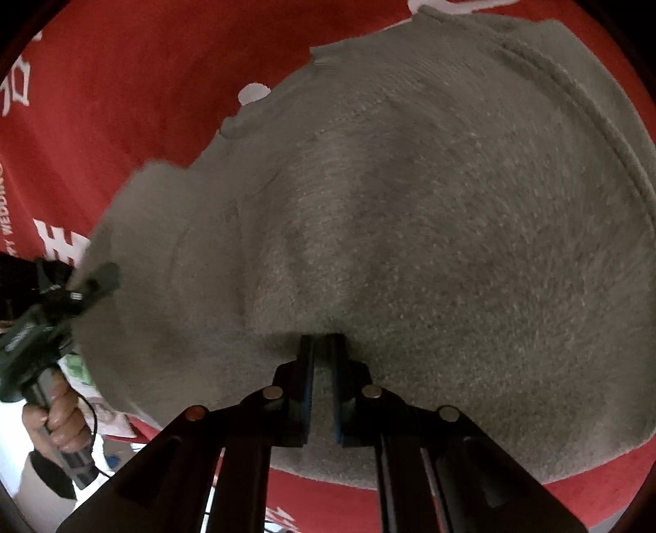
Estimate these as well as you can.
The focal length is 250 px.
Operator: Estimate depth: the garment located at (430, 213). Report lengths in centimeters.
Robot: The depth is 11.0 cm.
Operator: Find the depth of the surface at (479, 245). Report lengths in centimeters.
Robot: It's 9.9 cm away.
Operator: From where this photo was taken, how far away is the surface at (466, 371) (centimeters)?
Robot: It's roughly 9.4 cm from the lens.
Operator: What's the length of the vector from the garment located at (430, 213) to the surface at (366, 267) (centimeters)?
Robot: That's roughly 4.1 cm.
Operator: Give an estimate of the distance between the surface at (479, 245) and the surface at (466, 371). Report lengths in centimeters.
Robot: ~5.7 cm
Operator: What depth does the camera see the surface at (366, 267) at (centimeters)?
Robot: 12.0 cm or so.
